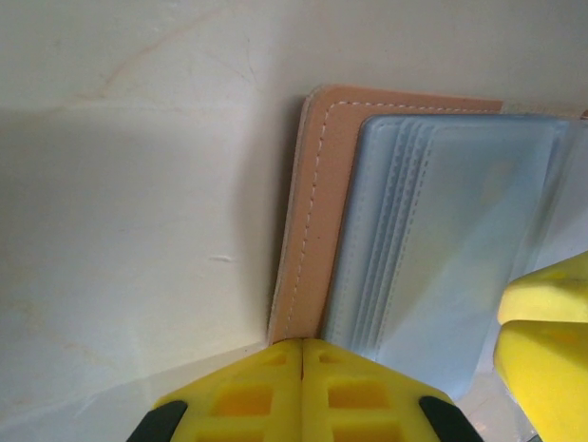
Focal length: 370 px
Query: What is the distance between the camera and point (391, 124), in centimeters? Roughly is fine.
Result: 7 centimetres
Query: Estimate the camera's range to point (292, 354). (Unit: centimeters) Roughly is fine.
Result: 8 centimetres
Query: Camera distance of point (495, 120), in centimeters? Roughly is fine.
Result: 9 centimetres
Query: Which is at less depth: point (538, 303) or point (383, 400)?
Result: point (383, 400)
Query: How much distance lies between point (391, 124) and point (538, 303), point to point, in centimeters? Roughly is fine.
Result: 8 centimetres
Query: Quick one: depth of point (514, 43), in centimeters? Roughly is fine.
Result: 9 centimetres
